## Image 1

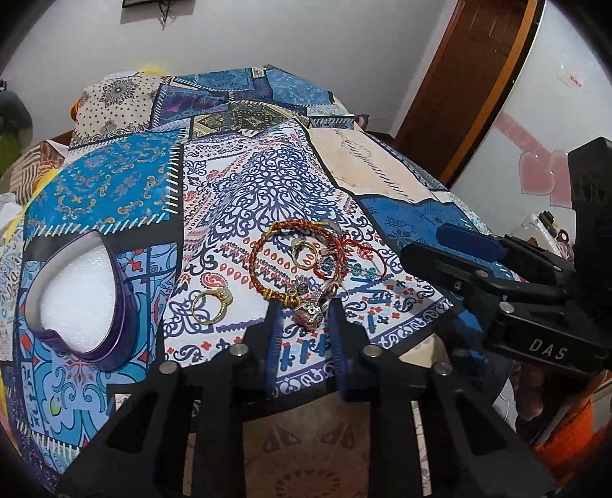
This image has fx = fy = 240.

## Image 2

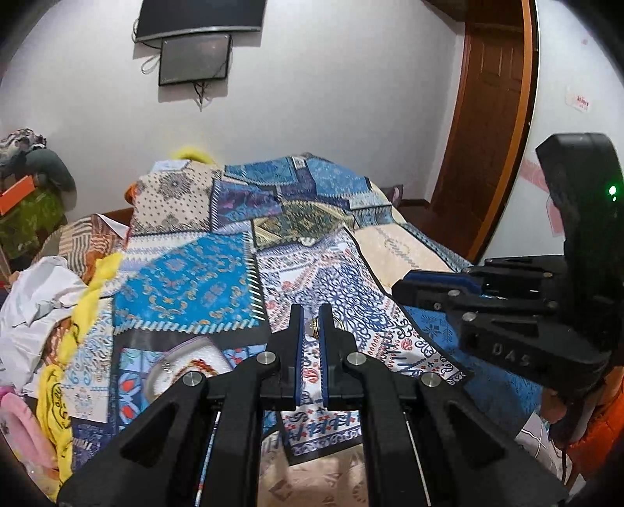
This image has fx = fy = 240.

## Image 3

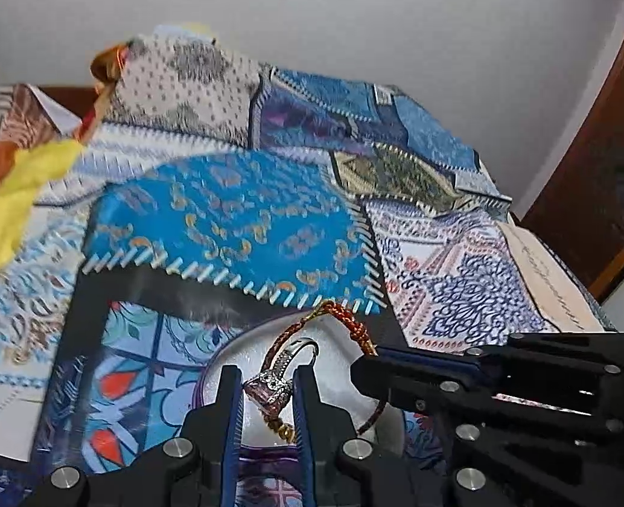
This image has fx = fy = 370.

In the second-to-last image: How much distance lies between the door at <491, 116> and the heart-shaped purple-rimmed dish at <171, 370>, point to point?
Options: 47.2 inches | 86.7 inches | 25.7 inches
86.7 inches
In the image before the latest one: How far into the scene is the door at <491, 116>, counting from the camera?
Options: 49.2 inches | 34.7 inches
49.2 inches
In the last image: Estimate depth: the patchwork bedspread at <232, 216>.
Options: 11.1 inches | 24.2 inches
11.1 inches
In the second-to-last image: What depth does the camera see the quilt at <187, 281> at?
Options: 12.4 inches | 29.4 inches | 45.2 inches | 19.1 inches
12.4 inches
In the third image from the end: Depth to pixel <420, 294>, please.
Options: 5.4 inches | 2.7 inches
5.4 inches
